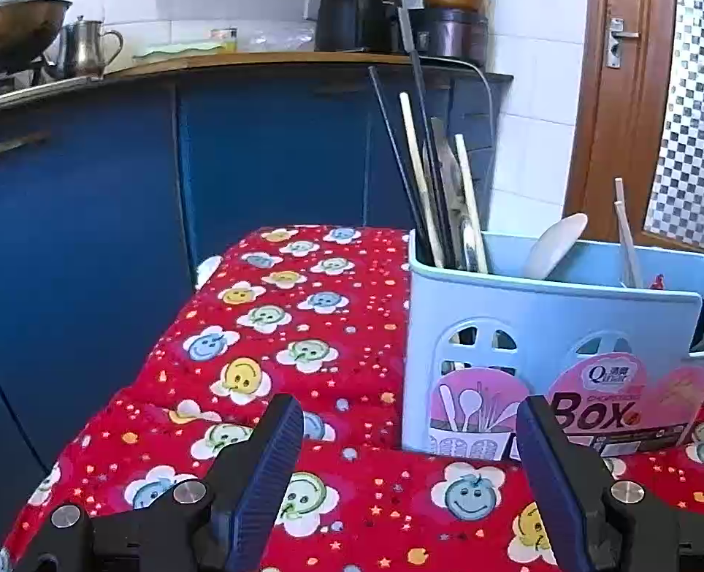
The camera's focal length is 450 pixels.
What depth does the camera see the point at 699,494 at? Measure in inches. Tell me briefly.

The depth of the point at 699,494 is 6.9 in.

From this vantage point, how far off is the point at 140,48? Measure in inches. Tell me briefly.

The point at 140,48 is at a depth of 36.9 in.

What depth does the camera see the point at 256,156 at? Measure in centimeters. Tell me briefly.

Looking through the camera, the point at 256,156 is about 76.1 cm away.

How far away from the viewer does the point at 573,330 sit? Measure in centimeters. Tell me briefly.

From where the picture was taken, the point at 573,330 is about 18.5 cm away.

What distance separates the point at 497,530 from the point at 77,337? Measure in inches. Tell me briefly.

The distance of the point at 497,530 from the point at 77,337 is about 25.0 in.

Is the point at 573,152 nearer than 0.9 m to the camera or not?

no

